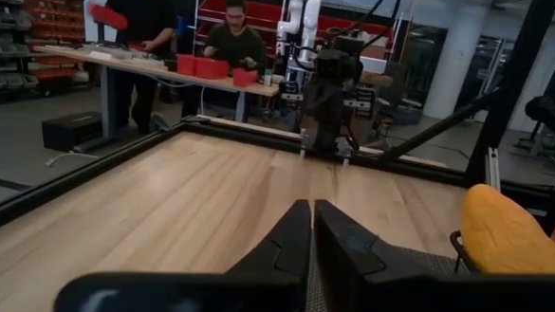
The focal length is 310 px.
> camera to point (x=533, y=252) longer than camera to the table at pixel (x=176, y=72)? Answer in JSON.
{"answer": false}
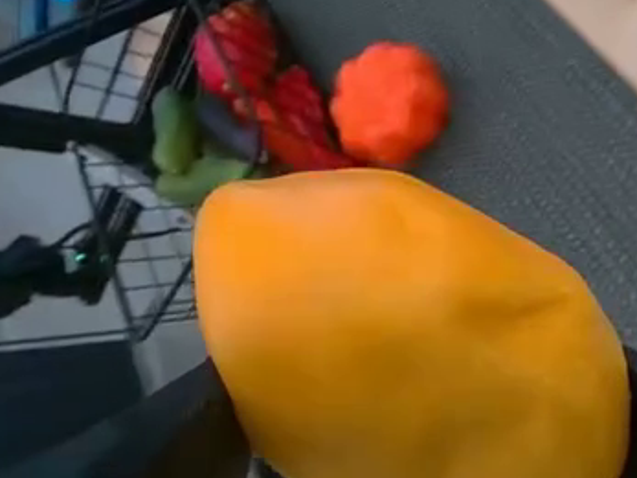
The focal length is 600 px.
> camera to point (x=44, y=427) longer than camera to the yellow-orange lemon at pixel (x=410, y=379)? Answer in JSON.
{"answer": true}
